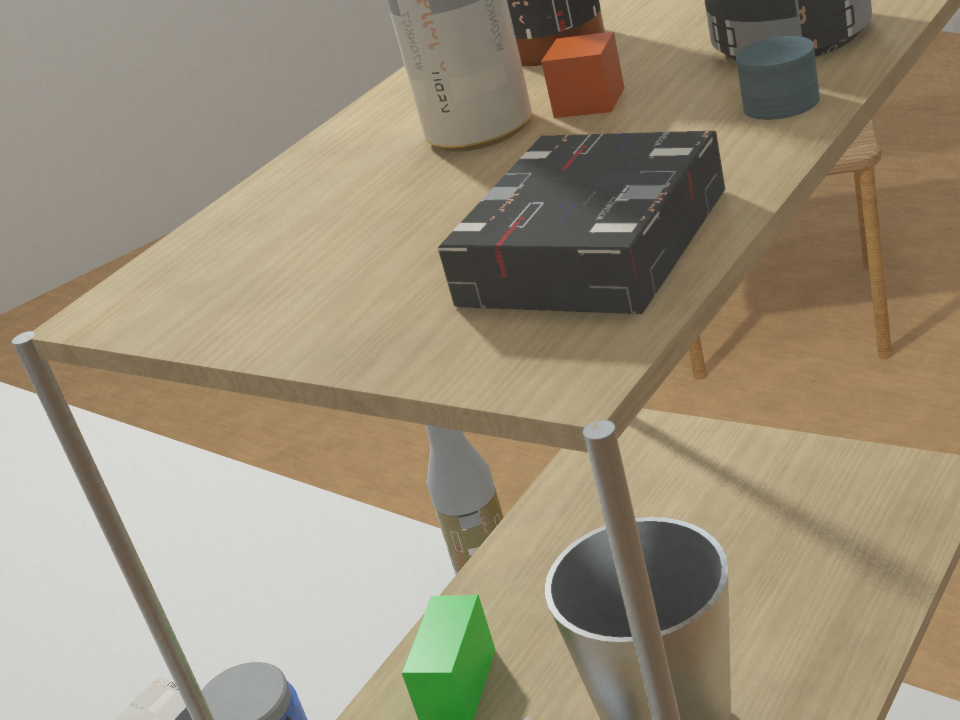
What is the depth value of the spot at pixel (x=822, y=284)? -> Somewhere near 3.13 meters.
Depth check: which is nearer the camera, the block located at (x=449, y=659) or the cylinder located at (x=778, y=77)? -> The cylinder is nearer.
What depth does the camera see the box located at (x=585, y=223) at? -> About 0.49 meters from the camera.
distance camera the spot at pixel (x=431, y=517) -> About 2.73 meters.
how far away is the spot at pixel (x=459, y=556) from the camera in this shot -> The camera is 1.29 meters from the spot at pixel (x=459, y=556).
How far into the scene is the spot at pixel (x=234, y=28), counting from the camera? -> The camera is 4.24 meters from the spot at pixel (x=234, y=28).
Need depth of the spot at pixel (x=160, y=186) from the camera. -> Maybe 4.25 meters.
